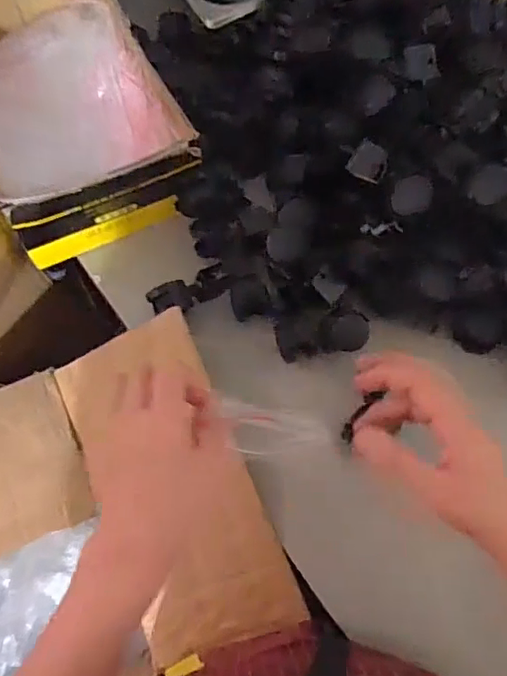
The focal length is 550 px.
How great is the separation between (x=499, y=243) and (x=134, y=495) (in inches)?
16.08

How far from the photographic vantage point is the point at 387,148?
556 millimetres

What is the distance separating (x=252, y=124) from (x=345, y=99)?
109mm

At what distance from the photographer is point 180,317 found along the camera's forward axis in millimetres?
549

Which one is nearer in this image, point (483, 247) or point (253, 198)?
point (483, 247)

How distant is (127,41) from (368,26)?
26.7cm

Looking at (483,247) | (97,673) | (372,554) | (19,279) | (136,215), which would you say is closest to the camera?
(97,673)

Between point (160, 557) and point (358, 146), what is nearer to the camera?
point (160, 557)

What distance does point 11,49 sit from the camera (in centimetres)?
71.2

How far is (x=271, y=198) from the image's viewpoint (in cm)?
64.1

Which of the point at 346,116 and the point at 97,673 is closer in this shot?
the point at 97,673

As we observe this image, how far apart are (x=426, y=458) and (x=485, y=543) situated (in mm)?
67

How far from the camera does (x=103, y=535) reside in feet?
1.128

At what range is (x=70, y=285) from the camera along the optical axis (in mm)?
755

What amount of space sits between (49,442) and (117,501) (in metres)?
0.253

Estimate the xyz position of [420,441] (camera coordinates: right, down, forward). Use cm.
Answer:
(11.3, 7.1, 37.4)

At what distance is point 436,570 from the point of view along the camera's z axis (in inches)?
18.69

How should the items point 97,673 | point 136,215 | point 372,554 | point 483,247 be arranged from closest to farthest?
point 97,673 → point 372,554 → point 483,247 → point 136,215

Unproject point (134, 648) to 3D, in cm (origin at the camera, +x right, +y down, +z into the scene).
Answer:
(-12.2, 31.9, 54.2)

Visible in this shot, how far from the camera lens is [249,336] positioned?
0.581 m

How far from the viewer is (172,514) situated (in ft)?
1.209

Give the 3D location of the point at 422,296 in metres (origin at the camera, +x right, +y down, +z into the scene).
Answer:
(0.165, -0.039, 0.551)

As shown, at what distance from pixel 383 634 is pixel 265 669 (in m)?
0.142
